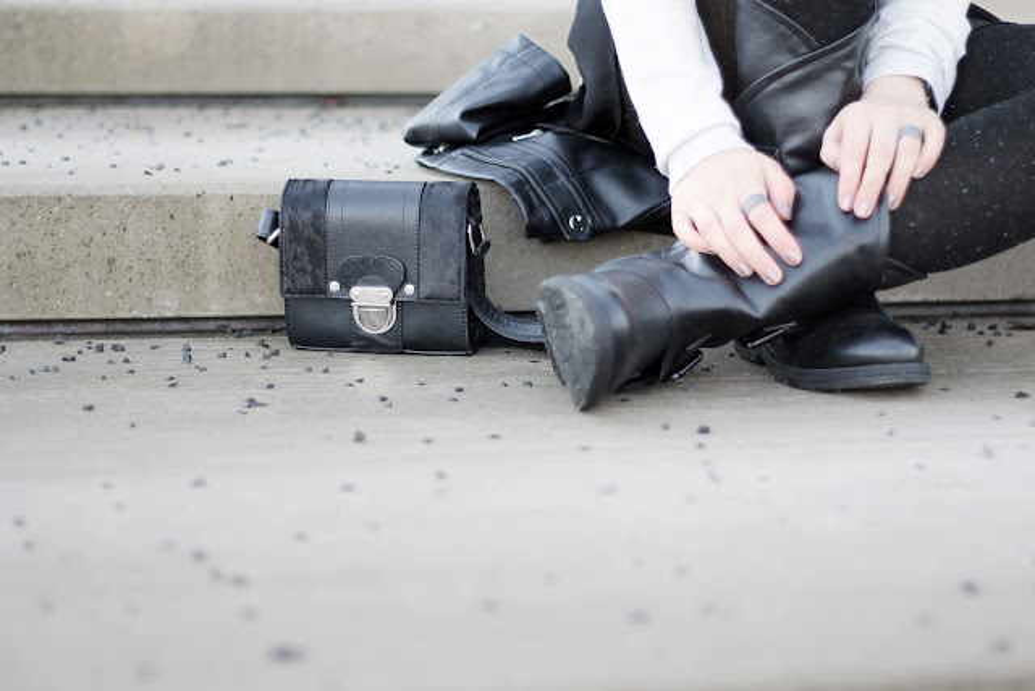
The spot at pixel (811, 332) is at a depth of 1.57 m.
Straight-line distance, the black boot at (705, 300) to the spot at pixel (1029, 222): 0.34 m.
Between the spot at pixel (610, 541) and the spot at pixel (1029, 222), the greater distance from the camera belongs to the spot at pixel (1029, 222).
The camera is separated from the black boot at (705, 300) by 1.49 m.
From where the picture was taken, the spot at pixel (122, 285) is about 1.80 m away.
